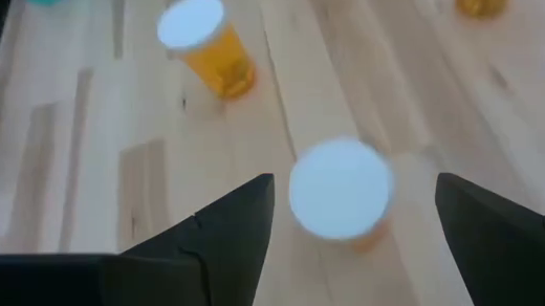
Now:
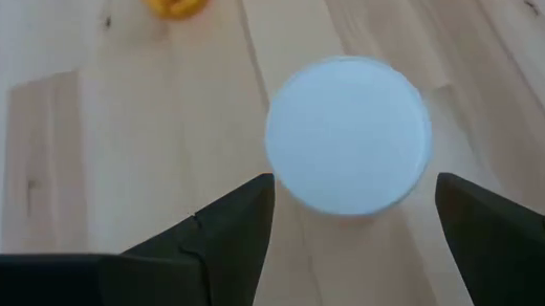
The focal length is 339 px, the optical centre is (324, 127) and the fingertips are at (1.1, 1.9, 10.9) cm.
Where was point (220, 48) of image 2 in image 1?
[262, 120]
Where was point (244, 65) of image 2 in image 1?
[279, 132]
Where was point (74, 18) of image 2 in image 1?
[161, 100]
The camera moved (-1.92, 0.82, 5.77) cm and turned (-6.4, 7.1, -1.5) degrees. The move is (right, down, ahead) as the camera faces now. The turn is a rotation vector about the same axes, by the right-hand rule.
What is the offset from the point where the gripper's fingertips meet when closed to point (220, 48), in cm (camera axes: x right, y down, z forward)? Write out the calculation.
Match in image 1: (262, 120)
Lens distortion: small
With the camera's turn undone = (262, 120) rotated by (6.4, -7.1, 1.5) degrees = (217, 79)
Disparity in y = 79 - 48 = 31 px
Pixels from centre = 79 - 127 = -48 px
Depth = (focal length × move down - pixels from centre × move ahead) / disparity = (339 × 0.82 - (-48) × 5.77) / 31 = (277.98 - (-276.96)) / 31 = 554.94 / 31 = 17.9 cm
Right of the camera = (x - centre x) × depth / focal length = (220 - 324) × 17.9 / 339 = -5.5 cm
Down from the camera = (y - centre y) × depth / focal length = (48 - 127) × 17.9 / 339 = -4.2 cm
Offset = (right, down, depth) - fingertips = (-5.5, -4.2, 17.9) - (1.1, 1.9, 10.9) = (-6.6, -6.1, 7.0) cm
Is that point where the fingertips would close? no
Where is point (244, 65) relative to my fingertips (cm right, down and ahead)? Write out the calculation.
Match in image 1: (279, 132)
Lens distortion: small
With the camera's turn undone = (279, 132) rotated by (6.4, -7.1, 1.5) degrees = (235, 92)
Disparity in y = 92 - 65 = 27 px
Pixels from centre = 92 - 127 = -35 px
Depth = (focal length × move down - pixels from centre × move ahead) / disparity = (339 × 0.82 - (-35) × 5.77) / 27 = (277.98 - (-201.95)) / 27 = 479.93 / 27 = 17.8 cm
Right of the camera = (x - centre x) × depth / focal length = (244 - 324) × 17.8 / 339 = -4.2 cm
Down from the camera = (y - centre y) × depth / focal length = (65 - 127) × 17.8 / 339 = -3.3 cm
Offset = (right, down, depth) - fingertips = (-4.2, -3.3, 17.8) - (1.1, 1.9, 10.9) = (-5.3, -5.2, 6.9) cm
Is that point where the fingertips would close? no
